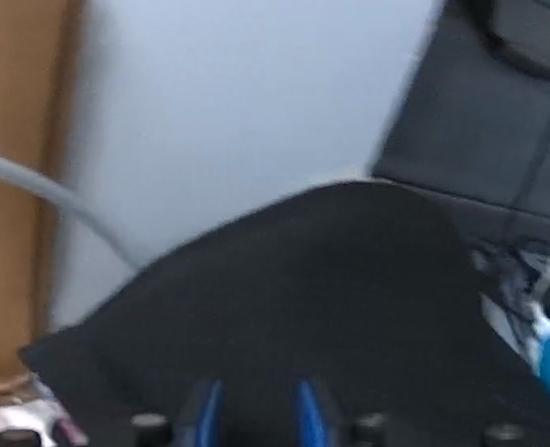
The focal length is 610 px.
Give me the direct distance from the grey bag at column 499, row 118 to the spot at column 322, row 133. [m] 0.320
which is nearer, the spot at column 336, row 163 or the grey bag at column 499, row 118 spot at column 336, row 163
For this image, determine the depth of the spot at column 357, row 236. [m] 0.280
What's the distance to the spot at column 322, row 133 from the camera position in m? 0.318
